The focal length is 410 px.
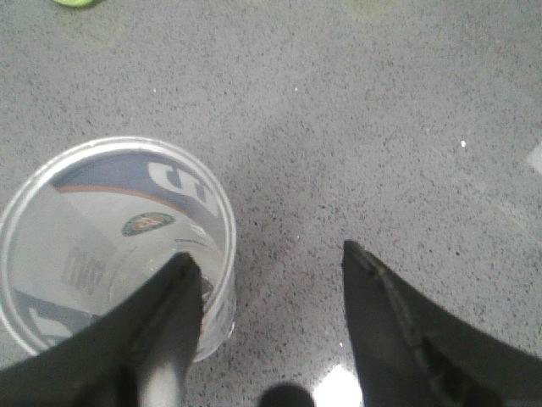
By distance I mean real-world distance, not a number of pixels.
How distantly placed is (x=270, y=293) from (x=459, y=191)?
19.1 cm

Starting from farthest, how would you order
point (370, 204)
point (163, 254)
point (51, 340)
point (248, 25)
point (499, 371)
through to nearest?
1. point (248, 25)
2. point (370, 204)
3. point (163, 254)
4. point (51, 340)
5. point (499, 371)

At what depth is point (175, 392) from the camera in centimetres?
9.4

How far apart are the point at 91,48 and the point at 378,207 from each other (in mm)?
320

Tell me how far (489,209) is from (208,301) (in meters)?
0.305

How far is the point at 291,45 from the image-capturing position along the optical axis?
0.427 m

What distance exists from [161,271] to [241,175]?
272 mm

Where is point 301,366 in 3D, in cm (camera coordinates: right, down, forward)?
(2.2, 13.7, 31.4)

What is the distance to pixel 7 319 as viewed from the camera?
134 mm

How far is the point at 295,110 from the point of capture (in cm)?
39.9

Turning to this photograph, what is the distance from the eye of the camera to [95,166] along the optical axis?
0.500 ft

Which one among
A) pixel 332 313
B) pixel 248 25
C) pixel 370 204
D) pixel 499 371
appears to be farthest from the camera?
pixel 248 25

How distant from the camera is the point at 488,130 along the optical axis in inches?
15.62

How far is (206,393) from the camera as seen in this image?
1.003ft

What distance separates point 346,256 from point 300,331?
223mm

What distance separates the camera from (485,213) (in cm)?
36.5

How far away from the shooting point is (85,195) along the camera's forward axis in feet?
0.531

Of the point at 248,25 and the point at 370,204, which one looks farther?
the point at 248,25

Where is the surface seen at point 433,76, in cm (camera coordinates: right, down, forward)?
(16.1, -10.8, 41.8)

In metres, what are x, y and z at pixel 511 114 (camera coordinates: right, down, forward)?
(0.231, -0.068, 0.404)

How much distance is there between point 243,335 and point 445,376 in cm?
27.0

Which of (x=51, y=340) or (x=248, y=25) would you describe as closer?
(x=51, y=340)

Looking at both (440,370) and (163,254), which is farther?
(163,254)
